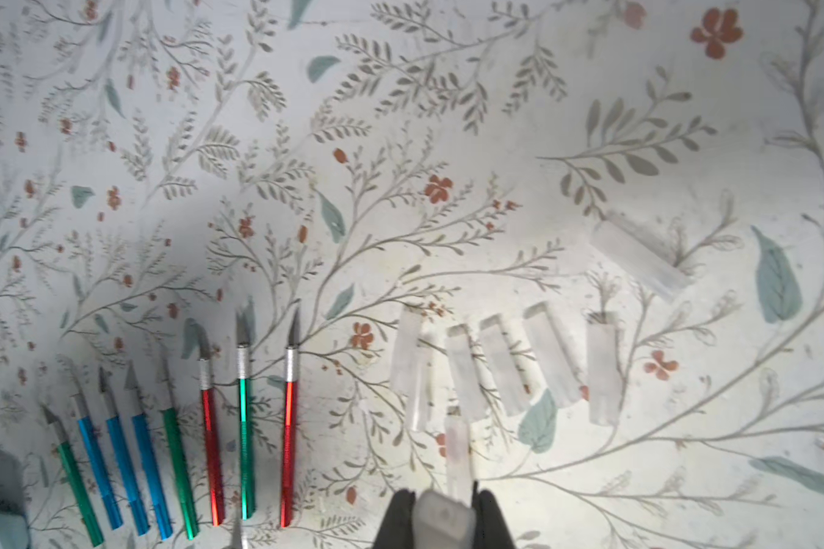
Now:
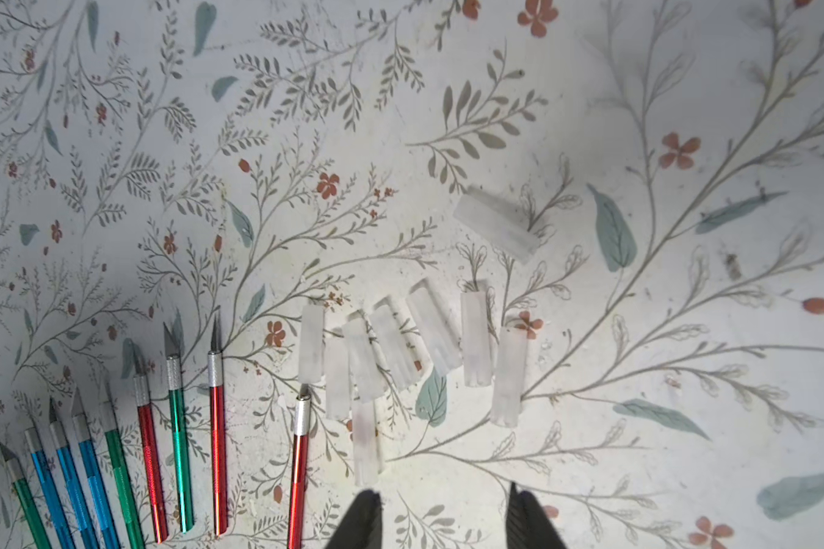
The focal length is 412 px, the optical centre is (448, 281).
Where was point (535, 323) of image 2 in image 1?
[669, 364]
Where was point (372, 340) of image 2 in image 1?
[476, 357]
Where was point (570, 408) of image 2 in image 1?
[699, 455]
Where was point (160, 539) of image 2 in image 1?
[216, 521]
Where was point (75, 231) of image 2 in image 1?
[136, 200]
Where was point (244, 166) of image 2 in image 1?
[340, 156]
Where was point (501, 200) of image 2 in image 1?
[645, 231]
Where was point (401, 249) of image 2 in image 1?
[519, 268]
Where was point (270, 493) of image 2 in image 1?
[342, 493]
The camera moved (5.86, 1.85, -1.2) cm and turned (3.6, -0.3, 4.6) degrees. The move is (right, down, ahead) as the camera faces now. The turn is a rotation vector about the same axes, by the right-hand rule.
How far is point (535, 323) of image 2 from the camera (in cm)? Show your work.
In image 1: (669, 364)
Lens distortion: small
Without the rotation = (669, 364) rotated by (-3.6, 0.3, -4.6) degrees = (682, 373)
Parallax in x = 682 − 535 = 147 px
Pixels from centre = 682 − 448 = 234 px
Depth = (focal length × move right − pixels from centre × move ahead) / parallax = (412 × 5.86 − 234 × (-1.2)) / 147 = (2414.32 − (-280.8)) / 147 = 2695.12 / 147 = 18.3 cm
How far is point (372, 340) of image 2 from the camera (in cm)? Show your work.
In image 1: (476, 357)
Lens distortion: small
Without the rotation = (476, 357) rotated by (-3.6, 0.3, -4.6) degrees = (486, 381)
Parallax in x = 486 − 372 = 114 px
Pixels from centre = 486 − 448 = 38 px
Depth = (focal length × move right − pixels from centre × move ahead) / parallax = (412 × 5.86 − 38 × (-1.2)) / 114 = (2414.32 − (-45.6)) / 114 = 2459.92 / 114 = 21.6 cm
